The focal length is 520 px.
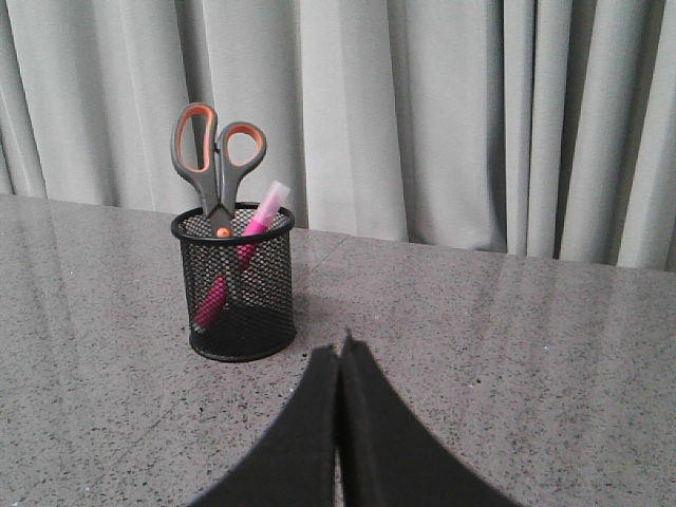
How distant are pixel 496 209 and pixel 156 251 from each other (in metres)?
0.40

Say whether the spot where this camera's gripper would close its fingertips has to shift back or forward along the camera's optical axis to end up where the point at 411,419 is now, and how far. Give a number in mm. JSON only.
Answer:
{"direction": "back", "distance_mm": 36}

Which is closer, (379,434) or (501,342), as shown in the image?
(379,434)

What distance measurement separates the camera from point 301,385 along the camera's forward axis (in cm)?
9.3

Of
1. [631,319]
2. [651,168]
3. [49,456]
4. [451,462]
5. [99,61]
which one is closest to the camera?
[451,462]

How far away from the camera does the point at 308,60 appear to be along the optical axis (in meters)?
0.60

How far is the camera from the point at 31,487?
0.877 ft

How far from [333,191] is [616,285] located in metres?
0.32

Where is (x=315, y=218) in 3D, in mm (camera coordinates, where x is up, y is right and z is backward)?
(32, -34, -665)

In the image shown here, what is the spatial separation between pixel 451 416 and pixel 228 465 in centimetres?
13.4

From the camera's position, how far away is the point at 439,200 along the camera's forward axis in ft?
2.08

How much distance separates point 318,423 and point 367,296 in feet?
1.31

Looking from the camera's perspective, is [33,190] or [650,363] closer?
[650,363]

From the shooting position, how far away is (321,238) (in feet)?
2.06

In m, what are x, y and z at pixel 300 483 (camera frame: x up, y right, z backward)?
(-0.030, -0.005, -0.065)

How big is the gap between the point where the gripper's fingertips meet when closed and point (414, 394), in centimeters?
23.7

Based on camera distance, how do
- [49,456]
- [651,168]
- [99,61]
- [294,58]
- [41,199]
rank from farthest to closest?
[41,199]
[99,61]
[294,58]
[651,168]
[49,456]

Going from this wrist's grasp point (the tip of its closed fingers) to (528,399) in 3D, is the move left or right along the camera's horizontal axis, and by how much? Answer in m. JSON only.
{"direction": "right", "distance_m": 0.120}

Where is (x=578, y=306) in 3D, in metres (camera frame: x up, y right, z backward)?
(-0.057, 0.209, -0.461)

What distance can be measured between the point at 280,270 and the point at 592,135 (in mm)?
374

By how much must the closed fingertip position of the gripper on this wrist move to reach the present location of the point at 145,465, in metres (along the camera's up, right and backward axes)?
(-0.088, -0.107, -0.165)

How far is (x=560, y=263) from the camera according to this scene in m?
0.56

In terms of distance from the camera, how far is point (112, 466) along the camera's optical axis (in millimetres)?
281

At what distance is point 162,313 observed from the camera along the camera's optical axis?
1.464 feet

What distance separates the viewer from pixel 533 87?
545 millimetres

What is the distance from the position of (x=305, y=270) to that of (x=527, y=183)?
0.869ft

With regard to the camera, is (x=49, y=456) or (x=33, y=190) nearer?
(x=49, y=456)
